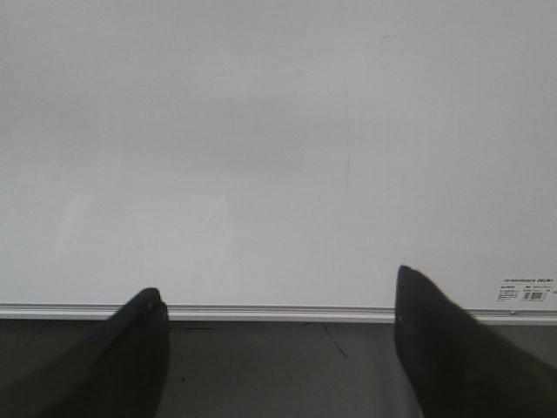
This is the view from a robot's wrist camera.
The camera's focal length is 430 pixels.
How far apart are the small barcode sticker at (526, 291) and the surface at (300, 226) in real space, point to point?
I get 22.5 centimeters.

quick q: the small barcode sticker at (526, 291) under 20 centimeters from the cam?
no

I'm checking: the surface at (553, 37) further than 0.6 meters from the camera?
no

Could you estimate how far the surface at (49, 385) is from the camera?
About 7.0 centimeters from the camera.

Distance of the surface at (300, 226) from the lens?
36.7 centimeters from the camera.

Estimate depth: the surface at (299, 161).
About 33.8 centimeters.

